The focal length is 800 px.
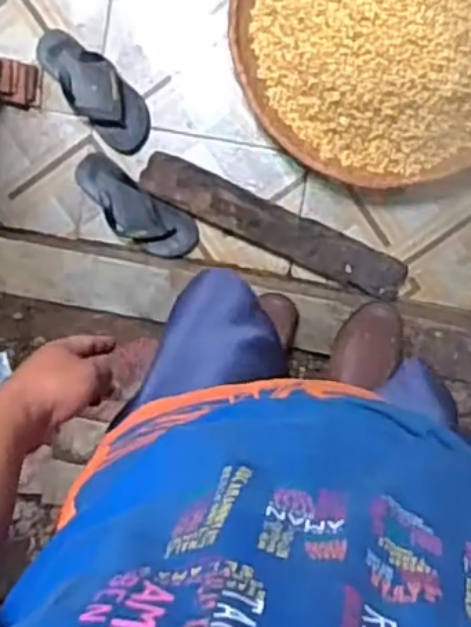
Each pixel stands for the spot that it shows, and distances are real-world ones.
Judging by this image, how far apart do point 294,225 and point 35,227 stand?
19.49 inches

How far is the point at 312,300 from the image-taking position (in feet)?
4.42

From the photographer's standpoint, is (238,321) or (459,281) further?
(459,281)

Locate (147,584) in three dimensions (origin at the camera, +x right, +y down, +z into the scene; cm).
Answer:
(-3.4, 10.6, 31.3)

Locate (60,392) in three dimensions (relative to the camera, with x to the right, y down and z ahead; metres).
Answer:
(-0.134, 0.061, 0.626)

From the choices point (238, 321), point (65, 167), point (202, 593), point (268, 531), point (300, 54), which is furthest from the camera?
point (65, 167)

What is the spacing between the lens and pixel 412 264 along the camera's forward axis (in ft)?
4.85

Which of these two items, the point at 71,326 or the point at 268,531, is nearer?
the point at 268,531

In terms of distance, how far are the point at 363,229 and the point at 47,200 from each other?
1.936 feet

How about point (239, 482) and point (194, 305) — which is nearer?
point (239, 482)

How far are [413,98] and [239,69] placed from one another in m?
0.31

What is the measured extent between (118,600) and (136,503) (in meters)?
0.13

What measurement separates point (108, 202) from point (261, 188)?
0.926 feet

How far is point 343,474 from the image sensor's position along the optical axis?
41.6 centimetres

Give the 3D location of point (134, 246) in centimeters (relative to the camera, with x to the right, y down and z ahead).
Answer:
(-18.4, -12.2, 149.8)

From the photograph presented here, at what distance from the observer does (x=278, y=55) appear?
1.42 metres

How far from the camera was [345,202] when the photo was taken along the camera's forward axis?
146.7 cm

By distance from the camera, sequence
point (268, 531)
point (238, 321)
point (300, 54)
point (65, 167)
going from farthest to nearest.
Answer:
point (65, 167) → point (300, 54) → point (238, 321) → point (268, 531)

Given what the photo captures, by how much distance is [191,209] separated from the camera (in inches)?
57.19

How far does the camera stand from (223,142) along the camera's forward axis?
148.4cm

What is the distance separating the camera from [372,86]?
1322 mm

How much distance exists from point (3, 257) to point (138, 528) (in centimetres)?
108.8

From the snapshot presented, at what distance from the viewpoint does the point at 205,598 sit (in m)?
0.30
